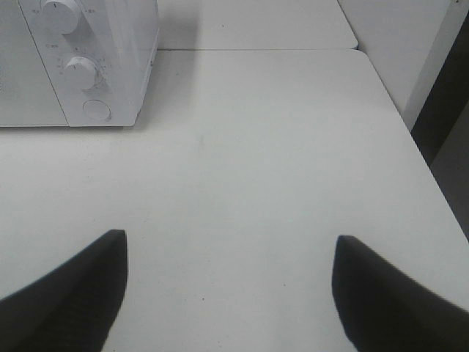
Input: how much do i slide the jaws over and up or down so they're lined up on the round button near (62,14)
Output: In the wrist camera view, aligning the jaws with the round button near (62,14) takes a move of 16.4 cm left and 7.8 cm up.
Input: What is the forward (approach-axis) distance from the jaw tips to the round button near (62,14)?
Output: Along the gripper's pointing direction, the round button near (62,14) lies ahead of the fingertips by 29.7 cm.
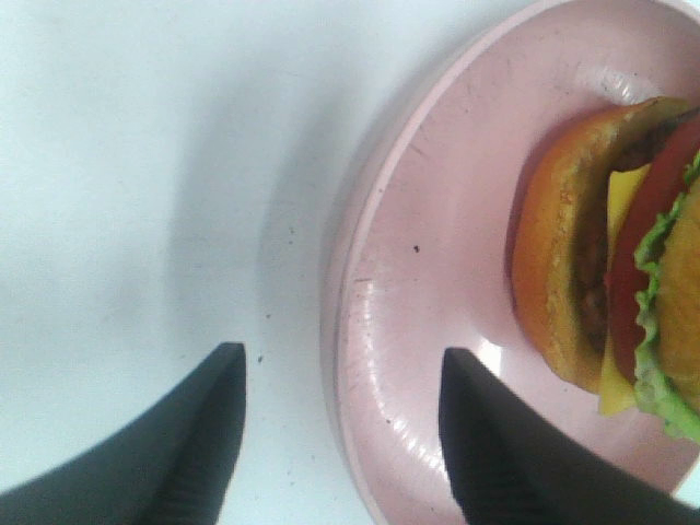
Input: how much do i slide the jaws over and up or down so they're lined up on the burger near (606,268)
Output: In the wrist camera view, aligning the jaws with the burger near (606,268) takes a move of 7.7 cm right and 0.6 cm up.
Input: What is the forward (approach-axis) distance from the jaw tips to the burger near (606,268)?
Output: Along the gripper's pointing direction, the burger near (606,268) lies ahead of the fingertips by 4.7 cm.
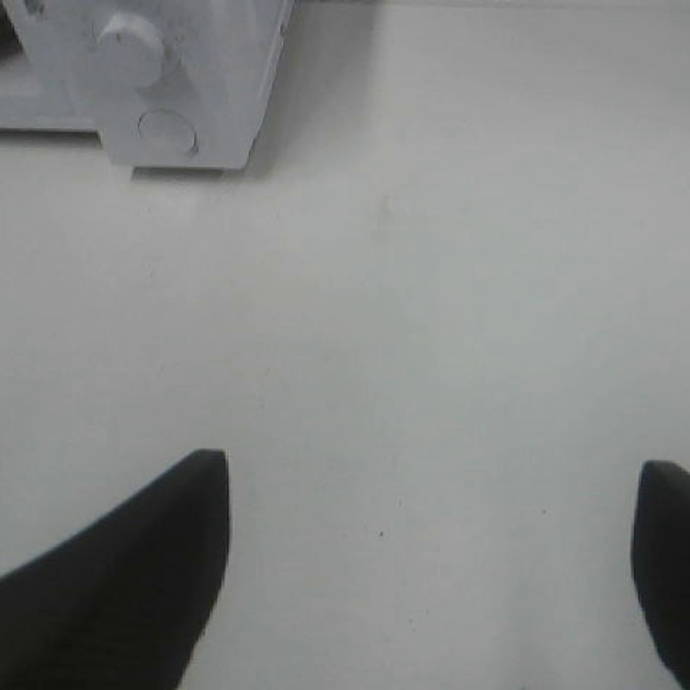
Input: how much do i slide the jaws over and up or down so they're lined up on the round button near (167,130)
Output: In the wrist camera view, aligning the jaws with the round button near (167,130) takes a move of 15.5 cm left and 2.2 cm up.
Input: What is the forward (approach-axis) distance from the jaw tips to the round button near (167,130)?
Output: Along the gripper's pointing direction, the round button near (167,130) lies ahead of the fingertips by 34.3 cm.
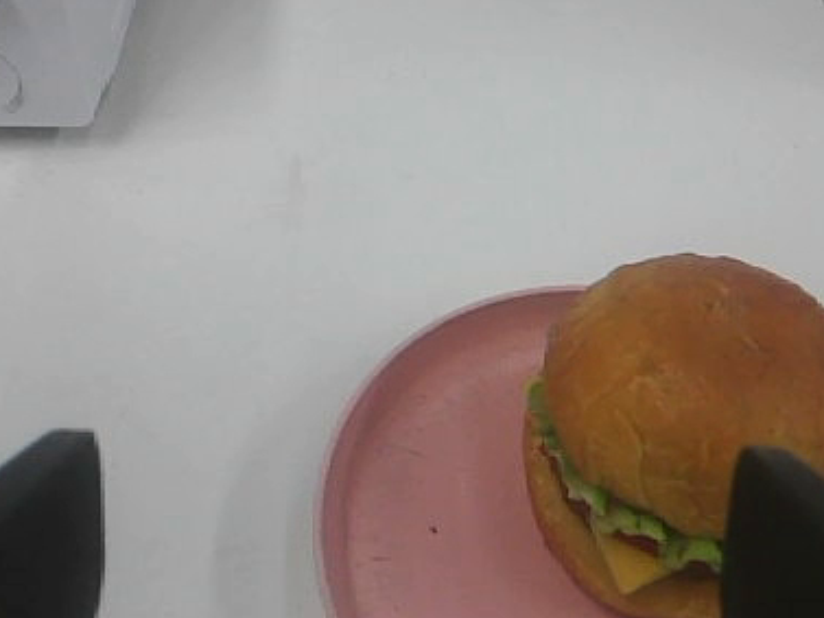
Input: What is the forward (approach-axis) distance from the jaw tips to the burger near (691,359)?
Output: Along the gripper's pointing direction, the burger near (691,359) lies ahead of the fingertips by 18.4 cm.
